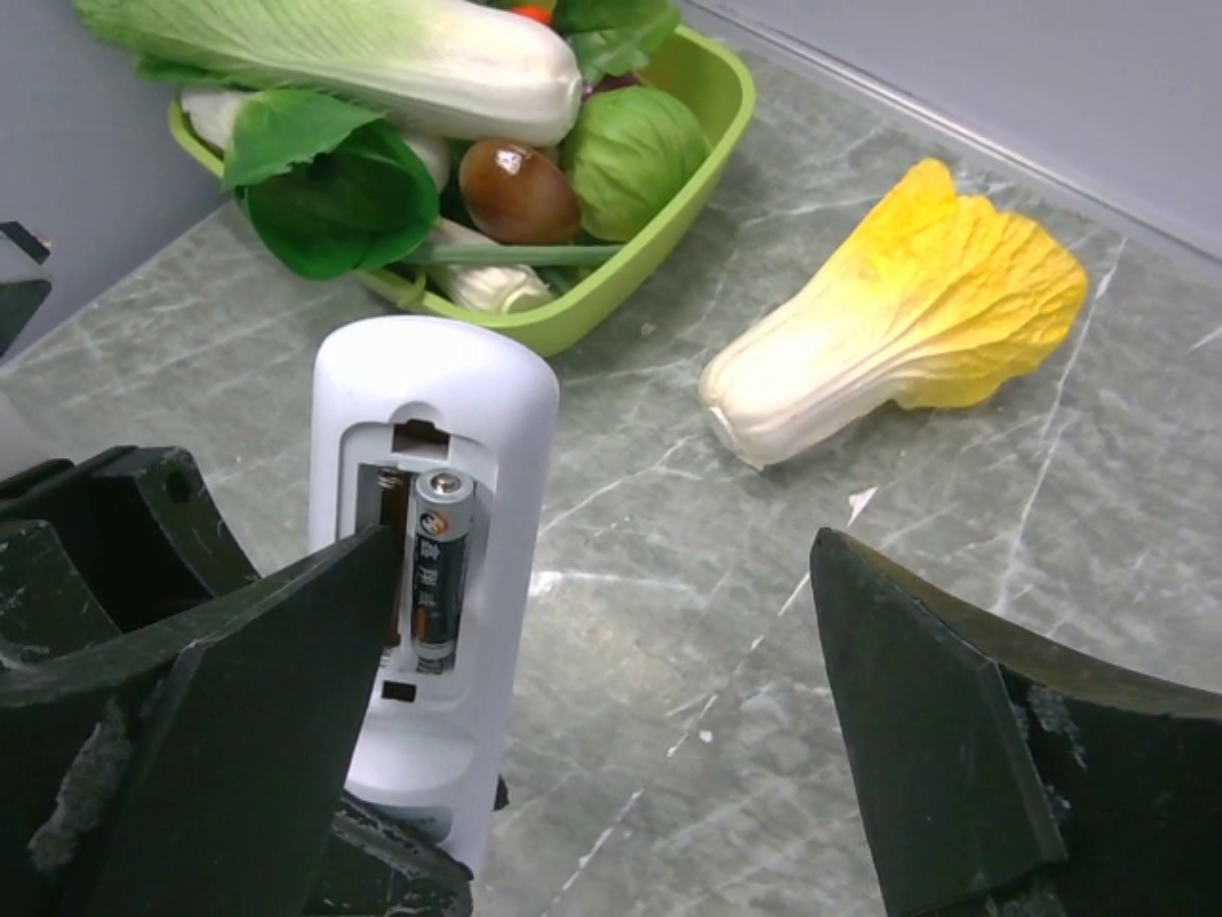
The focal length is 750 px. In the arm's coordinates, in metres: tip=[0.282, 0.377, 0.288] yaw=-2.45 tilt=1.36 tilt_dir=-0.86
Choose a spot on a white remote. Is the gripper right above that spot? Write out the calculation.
White remote: at (440, 392)
Where the gripper would land: (654, 735)
Error right in the picture ≈ -0.023 m
Error up in the picture ≈ 0.016 m
Picture right, in the arm's axes = (cos(yaw), sin(yaw)) = (cos(-2.45), sin(-2.45)) = (-0.770, -0.638)
Picture up, in the arm's axes = (-sin(yaw), cos(yaw)) = (0.638, -0.770)
Move = error right × picture right + error up × picture up = -0.023 × (-0.770, -0.638) + 0.016 × (0.638, -0.770) = (0.028, 0.002) m
Goal = tip + move = (0.282, 0.377) + (0.028, 0.002) = (0.310, 0.379) m
Length of the move = √(0.028² + 0.002²) = 0.028 m
Lined up (within 0.02 m)? 0.028 ≥ 0.02, so no
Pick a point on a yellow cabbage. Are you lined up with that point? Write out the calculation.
Yellow cabbage: at (917, 306)
Where the gripper would land: (654, 735)
Error right in the picture ≈ 0.146 m
Error up in the picture ≈ 0.205 m
Picture right, in the arm's axes = (cos(yaw), sin(yaw)) = (cos(-2.45), sin(-2.45)) = (-0.770, -0.638)
Picture up, in the arm's axes = (-sin(yaw), cos(yaw)) = (0.638, -0.770)
Move = error right × picture right + error up × picture up = 0.146 × (-0.770, -0.638) + 0.205 × (0.638, -0.770) = (0.018, -0.251) m
Goal = tip + move = (0.282, 0.377) + (0.018, -0.251) = (0.300, 0.126) m
Length of the move = √(0.018² + (-0.251)²) = 0.252 m
Lined up (within 0.02 m)? 0.252 ≥ 0.02, so no
